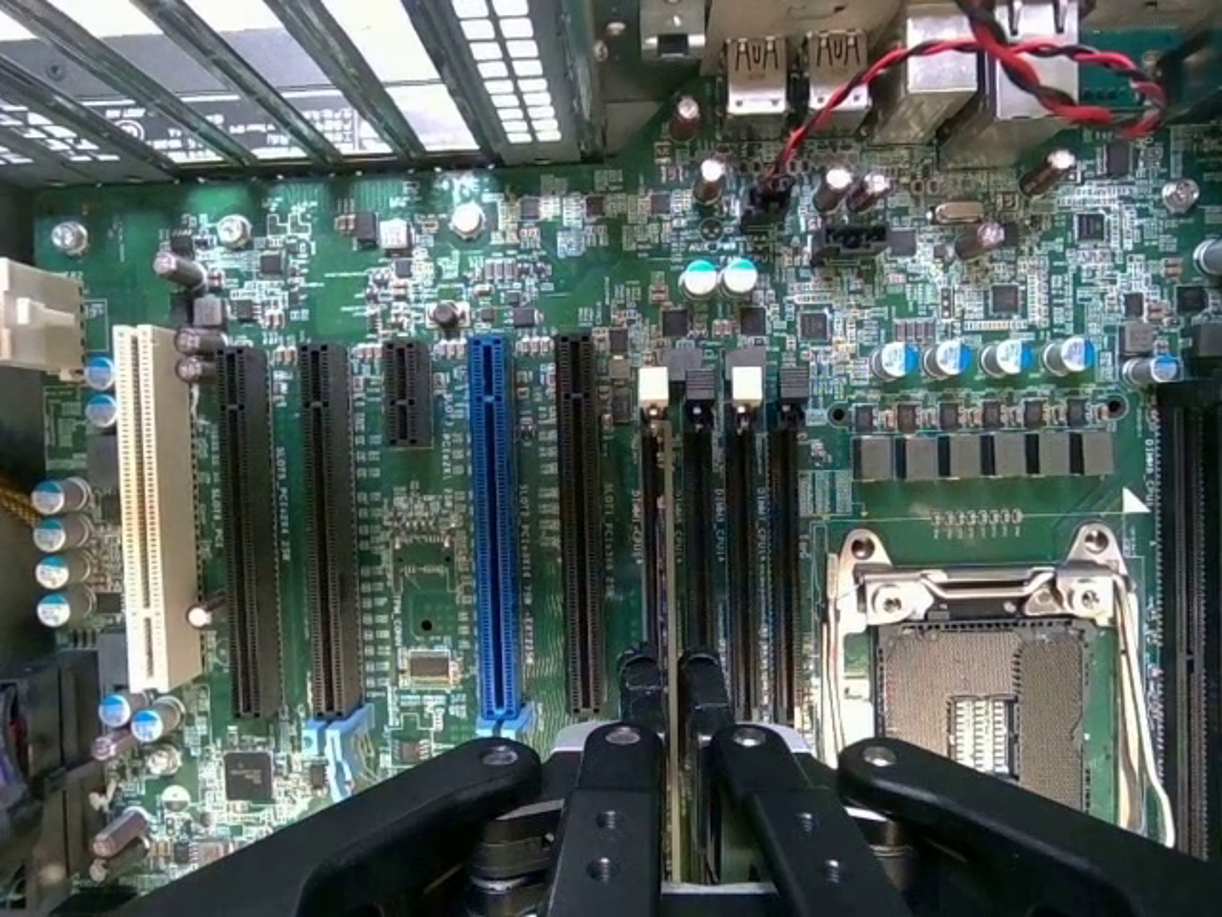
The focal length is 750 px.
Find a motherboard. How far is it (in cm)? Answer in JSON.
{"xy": [422, 444], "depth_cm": 18.0}
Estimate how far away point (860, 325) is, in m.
0.181
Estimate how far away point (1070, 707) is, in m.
0.180
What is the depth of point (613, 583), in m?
0.184
